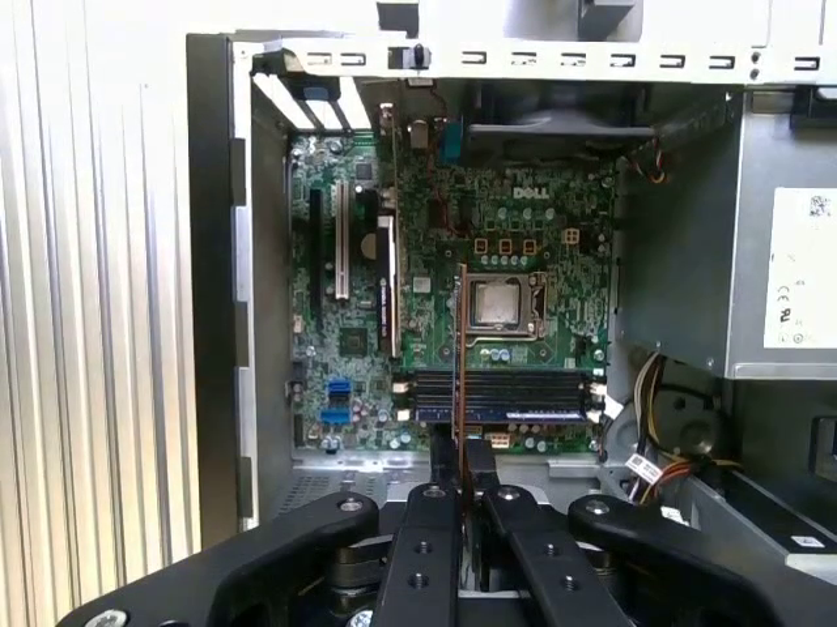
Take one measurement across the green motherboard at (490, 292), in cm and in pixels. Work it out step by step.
Real span ≈ 24.1 cm
Opposite edges: (293, 292), (608, 292)
Apparent span = 608 − 293 = 315 px
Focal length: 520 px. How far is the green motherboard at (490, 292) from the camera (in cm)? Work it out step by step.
Depth = focal length × real span ÷ apparent span = 520 × 24.1 ÷ 315 = 39.8 cm
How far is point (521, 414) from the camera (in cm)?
38.5
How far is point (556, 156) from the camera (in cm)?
30.5
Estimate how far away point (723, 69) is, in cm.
22.8
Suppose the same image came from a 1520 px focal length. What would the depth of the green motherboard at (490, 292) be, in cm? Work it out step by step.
Depth = focal length × real span ÷ apparent span = 1520 × 24.1 ÷ 315 = 116.3 cm
